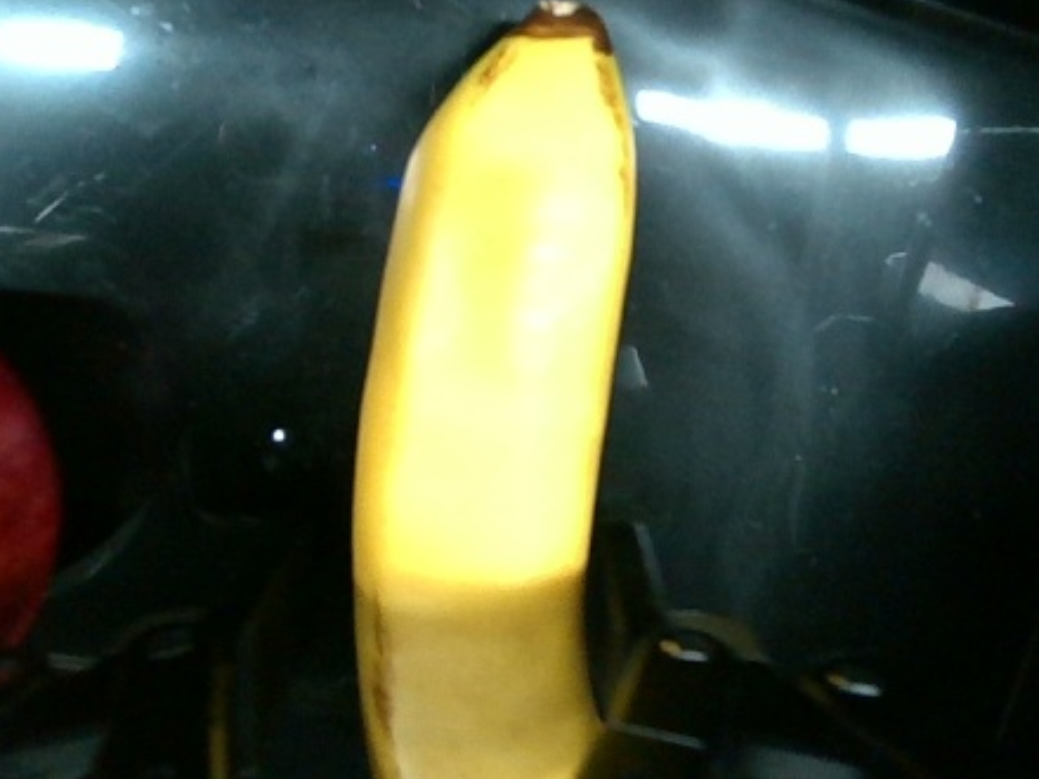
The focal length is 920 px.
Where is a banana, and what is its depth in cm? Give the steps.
Location: (487, 385)
Endpoints: (363, 397), (606, 415)
Apparent span = sqrt((606 - 363)**2 + (415 - 397)**2) = 244 px
Real span ~ 3.5 cm
Depth = focal length * real span / apparent span = 920 * 3.5 / 244 = 13.2 cm
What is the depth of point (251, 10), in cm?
15.3
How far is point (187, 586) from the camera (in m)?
0.16
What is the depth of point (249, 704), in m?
0.12
